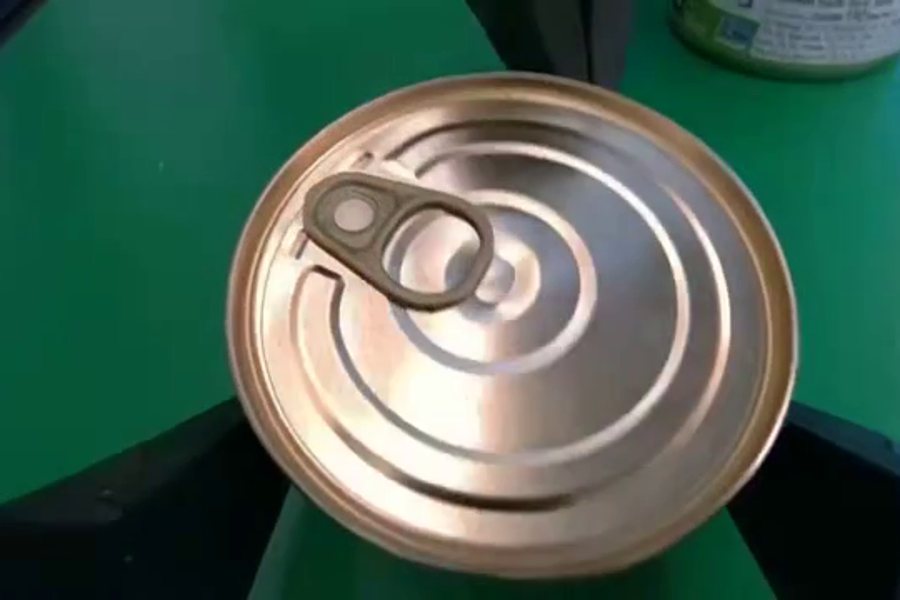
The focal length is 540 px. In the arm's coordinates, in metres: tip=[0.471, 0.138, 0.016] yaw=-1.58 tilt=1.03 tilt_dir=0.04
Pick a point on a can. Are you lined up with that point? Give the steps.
Can: pixel (510, 334)
Spot straight below the gripper: (499, 393)
Gap right in the image ≈ 0.002 m
Gap up in the image ≈ -0.004 m
Image right, in the arm's axes = (cos(yaw), sin(yaw)) = (cos(-1.58), sin(-1.58)) = (-0.009, -1.000)
Image up, in the arm's axes = (-sin(yaw), cos(yaw)) = (1.000, -0.009)
Move = gap right · image right + gap up · image up = 0.002 · (-0.009, -1.000) + (-0.004) · (1.000, -0.009) = (-0.004, -0.002) m
Target = tip + move = (0.471, 0.138) + (-0.004, -0.002) = (0.467, 0.136) m
Distance to move = √((-0.004)² + (-0.002)²) = 0.004 m
Lined up (within 0.02 m)? 0.004 < 0.02, so yes
